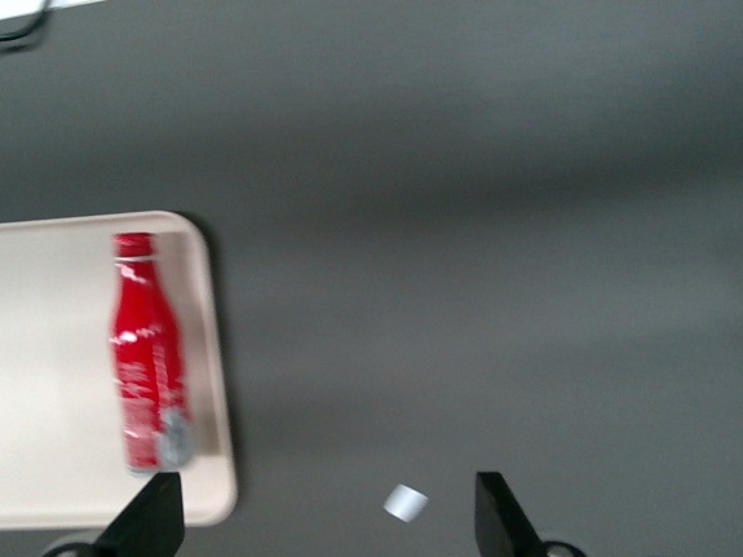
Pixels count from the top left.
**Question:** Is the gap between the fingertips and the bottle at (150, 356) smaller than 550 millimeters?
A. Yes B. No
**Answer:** A

